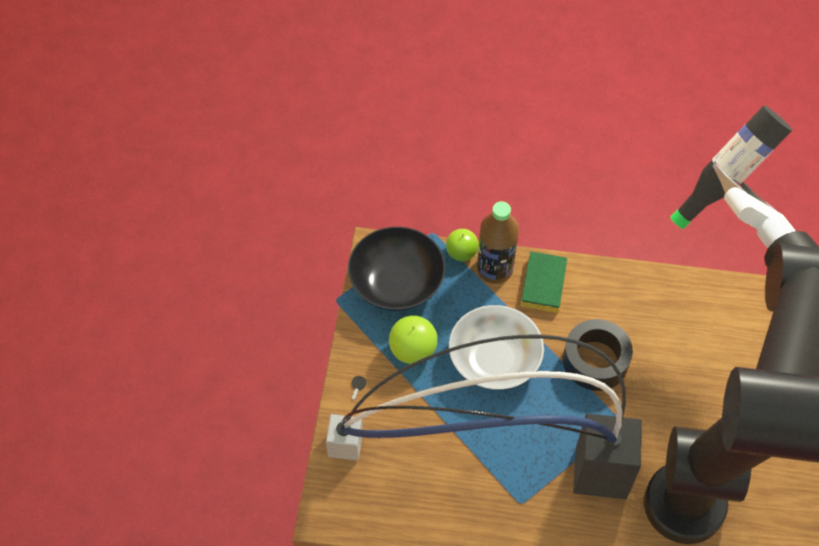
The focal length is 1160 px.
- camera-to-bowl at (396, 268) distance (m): 2.12
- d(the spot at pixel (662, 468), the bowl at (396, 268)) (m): 0.59
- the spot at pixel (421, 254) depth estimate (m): 2.12
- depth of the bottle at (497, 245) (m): 2.00
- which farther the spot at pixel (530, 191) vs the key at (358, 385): spot at pixel (530, 191)
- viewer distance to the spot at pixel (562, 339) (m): 1.67
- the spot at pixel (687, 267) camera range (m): 2.13
